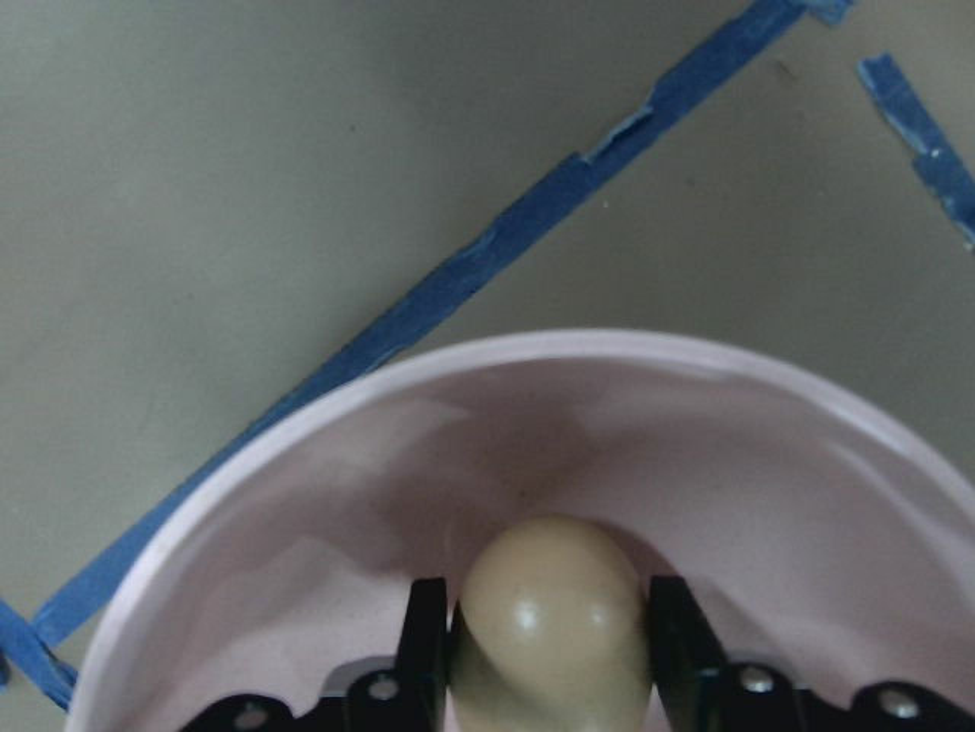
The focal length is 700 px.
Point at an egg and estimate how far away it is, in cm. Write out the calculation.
Location: (550, 654)
Edges: (453, 623), (645, 623)
Span in pixels = 645 - 453 = 192 px
Actual span ~ 3.9 cm
Distance from the camera = focal length * actual span / span in pixels = 700 * 3.9 / 192 = 14.2 cm
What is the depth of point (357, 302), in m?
0.158
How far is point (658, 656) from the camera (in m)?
0.143
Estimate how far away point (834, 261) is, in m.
0.162
